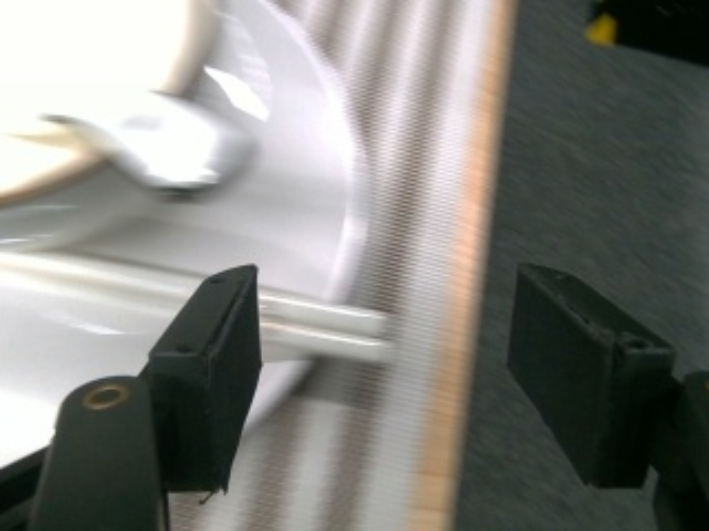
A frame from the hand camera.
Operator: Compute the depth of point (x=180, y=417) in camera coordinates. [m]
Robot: 0.07 m
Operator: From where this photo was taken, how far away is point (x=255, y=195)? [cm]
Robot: 17 cm
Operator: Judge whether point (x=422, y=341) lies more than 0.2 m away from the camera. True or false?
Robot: false
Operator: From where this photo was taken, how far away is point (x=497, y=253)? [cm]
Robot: 84 cm
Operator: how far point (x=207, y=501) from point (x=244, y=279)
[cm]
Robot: 9 cm
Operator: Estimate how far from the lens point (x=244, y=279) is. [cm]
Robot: 9 cm
